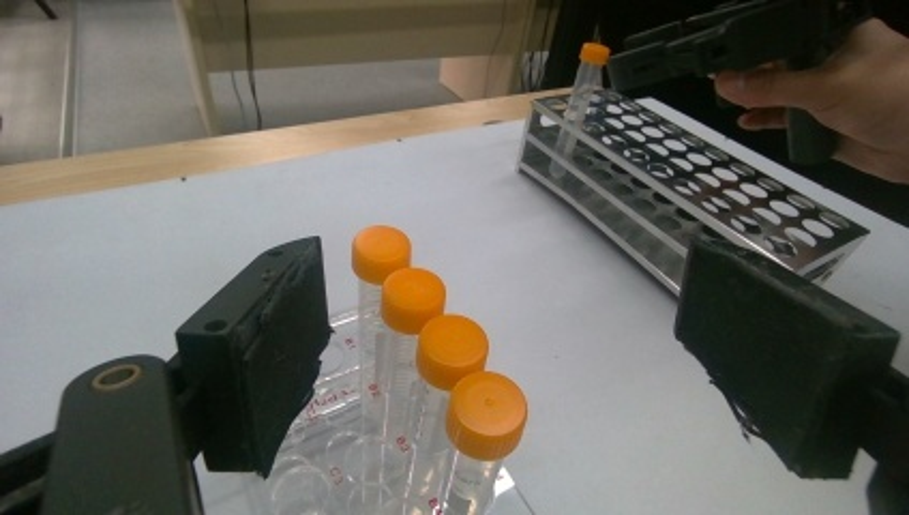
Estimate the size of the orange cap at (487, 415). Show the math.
True size ~ 2.1 cm
Edges: (480, 457), (494, 375)
Size in pixels = sqrt((494 - 480)**2 + (457 - 375)**2) = 83 px
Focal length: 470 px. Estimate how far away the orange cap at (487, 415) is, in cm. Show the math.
Depth = focal length * true size / size in pixels = 470 * 2.1 / 83 = 11.9 cm
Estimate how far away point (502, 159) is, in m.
0.466
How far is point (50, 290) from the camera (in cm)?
27.8
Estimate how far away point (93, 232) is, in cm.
32.0
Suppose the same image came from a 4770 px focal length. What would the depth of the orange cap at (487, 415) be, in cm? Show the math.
Depth = focal length * true size / size in pixels = 4770 * 2.1 / 83 = 120.7 cm
